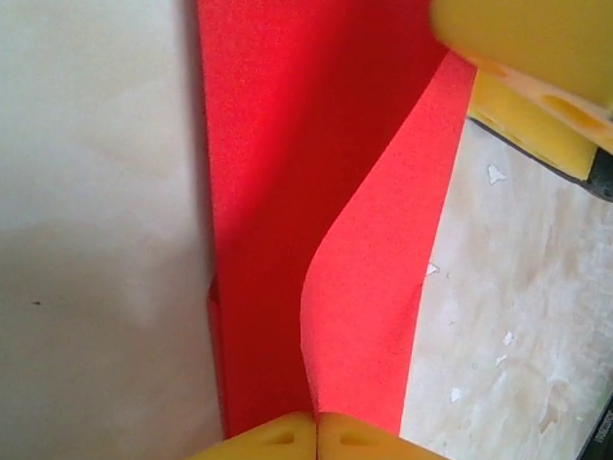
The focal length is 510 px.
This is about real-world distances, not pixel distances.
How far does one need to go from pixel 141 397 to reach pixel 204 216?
0.032 metres

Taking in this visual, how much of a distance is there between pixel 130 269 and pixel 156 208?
0.034 ft

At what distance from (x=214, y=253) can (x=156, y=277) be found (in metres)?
0.012

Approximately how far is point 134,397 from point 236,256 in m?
0.029

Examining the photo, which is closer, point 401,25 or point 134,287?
point 134,287

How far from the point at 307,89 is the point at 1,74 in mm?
53

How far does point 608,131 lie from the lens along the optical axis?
7.2 centimetres

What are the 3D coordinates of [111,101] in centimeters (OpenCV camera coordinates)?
(-2.9, -1.9, 7.5)

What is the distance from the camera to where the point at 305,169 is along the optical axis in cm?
10.0

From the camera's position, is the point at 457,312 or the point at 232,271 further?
the point at 457,312

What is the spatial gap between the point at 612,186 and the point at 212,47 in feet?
0.378

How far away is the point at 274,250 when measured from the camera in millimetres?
95

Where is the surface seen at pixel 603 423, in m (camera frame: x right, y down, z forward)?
(0.230, 0.150, 0.381)

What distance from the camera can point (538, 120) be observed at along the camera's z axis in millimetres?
136

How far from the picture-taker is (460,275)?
167mm

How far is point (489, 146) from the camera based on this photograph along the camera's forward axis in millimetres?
175

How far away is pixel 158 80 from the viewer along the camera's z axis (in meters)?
0.080

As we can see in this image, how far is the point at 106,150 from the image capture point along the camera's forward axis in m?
0.075

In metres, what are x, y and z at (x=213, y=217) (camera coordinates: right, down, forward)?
(-0.016, -0.002, 0.090)

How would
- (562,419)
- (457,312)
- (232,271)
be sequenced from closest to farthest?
(232,271), (457,312), (562,419)

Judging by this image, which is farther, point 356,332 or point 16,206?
point 356,332

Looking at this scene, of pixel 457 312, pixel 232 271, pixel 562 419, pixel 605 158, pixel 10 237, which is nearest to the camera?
pixel 10 237

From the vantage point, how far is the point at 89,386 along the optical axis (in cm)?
7.6
